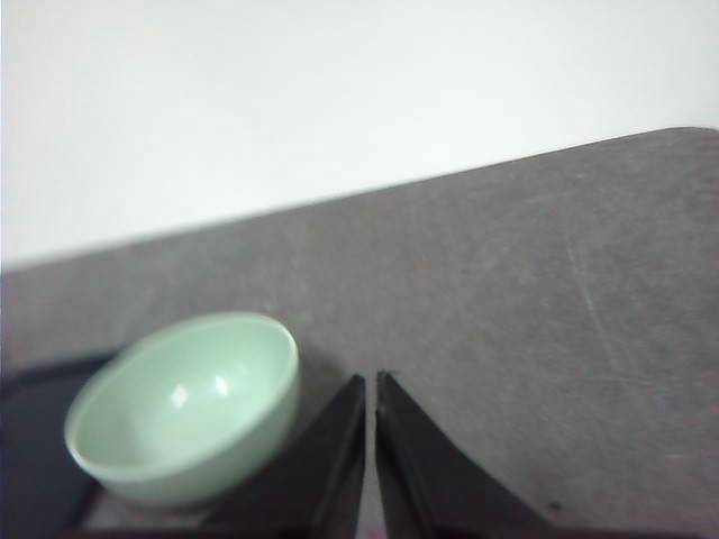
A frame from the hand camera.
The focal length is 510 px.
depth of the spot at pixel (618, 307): 37 centimetres
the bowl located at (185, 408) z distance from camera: 38 centimetres
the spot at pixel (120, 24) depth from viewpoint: 62 centimetres
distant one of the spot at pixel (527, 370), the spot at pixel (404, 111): The spot at pixel (404, 111)
